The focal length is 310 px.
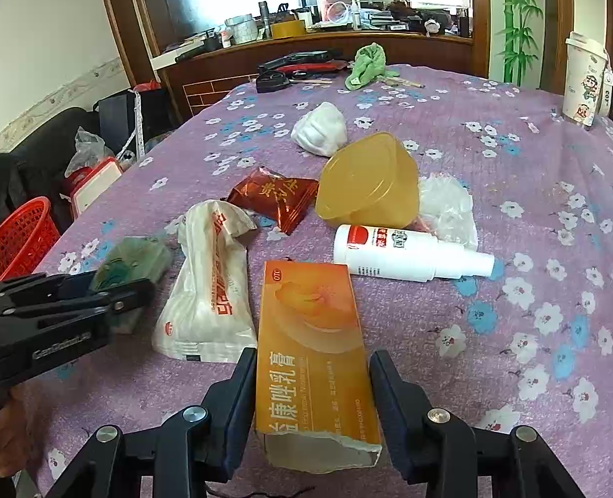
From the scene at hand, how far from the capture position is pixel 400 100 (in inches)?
16.96

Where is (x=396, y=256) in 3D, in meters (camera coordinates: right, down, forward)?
(0.050, 0.004, 0.166)

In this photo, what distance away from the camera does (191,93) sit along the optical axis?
1.100 metres

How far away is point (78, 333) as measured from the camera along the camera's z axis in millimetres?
112

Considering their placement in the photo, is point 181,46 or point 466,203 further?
point 181,46

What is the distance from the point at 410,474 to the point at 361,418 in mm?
35

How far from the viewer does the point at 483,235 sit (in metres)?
0.200

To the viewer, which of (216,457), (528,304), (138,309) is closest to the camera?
(216,457)

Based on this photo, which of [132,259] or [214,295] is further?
[132,259]

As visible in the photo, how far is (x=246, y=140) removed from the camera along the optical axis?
0.378 meters

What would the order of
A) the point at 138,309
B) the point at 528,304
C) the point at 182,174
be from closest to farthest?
1. the point at 528,304
2. the point at 138,309
3. the point at 182,174

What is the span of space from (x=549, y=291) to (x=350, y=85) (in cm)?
48.3

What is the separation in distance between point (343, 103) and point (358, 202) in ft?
1.066

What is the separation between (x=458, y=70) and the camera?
0.672 m

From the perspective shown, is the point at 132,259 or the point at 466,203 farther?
the point at 132,259

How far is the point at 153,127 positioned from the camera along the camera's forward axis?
1.116 metres

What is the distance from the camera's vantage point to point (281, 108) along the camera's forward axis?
0.455m

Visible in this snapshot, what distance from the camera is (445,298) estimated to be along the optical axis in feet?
0.548

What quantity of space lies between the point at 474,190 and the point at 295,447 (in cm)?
25.3

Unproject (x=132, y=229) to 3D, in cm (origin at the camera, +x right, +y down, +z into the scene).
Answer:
(-17.9, -2.4, 27.6)

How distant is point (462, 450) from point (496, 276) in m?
0.149

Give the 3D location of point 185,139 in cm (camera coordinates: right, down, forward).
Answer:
(-19.0, -17.5, 43.0)

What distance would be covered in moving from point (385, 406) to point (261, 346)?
52 millimetres
